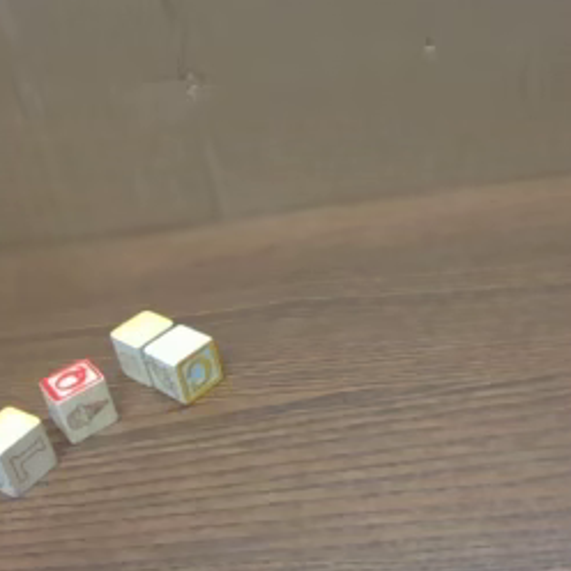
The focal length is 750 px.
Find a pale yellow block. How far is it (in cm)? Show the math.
Position in the image: (134, 335)
Endpoints: (127, 374), (146, 312)
Size in pixels = sqrt((146 - 127)^2 + (374 - 312)^2) = 65 px
Actual size: about 3.9 cm
Distance from the camera = focal length * actual size / size in pixels = 750 * 3.9 / 65 = 45.0 cm
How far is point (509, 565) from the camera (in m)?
0.292
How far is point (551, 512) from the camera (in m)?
0.310
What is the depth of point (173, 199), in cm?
66.4
